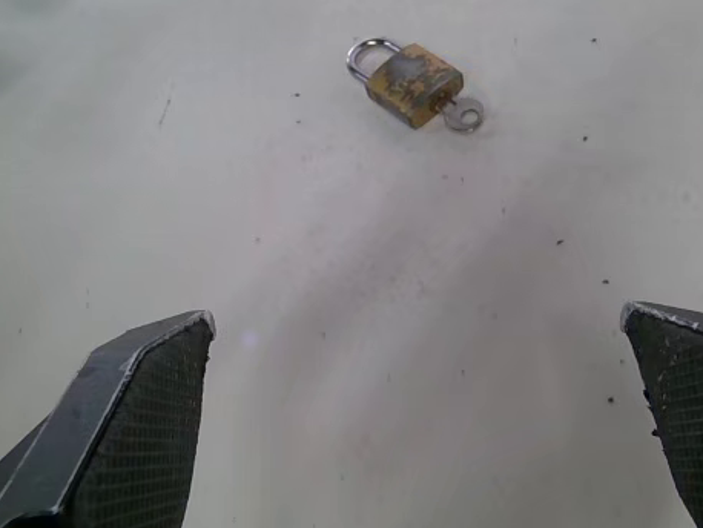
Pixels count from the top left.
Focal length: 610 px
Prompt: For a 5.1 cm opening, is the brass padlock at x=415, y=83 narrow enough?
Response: yep

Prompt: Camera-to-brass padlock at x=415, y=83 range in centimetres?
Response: 18.0 cm

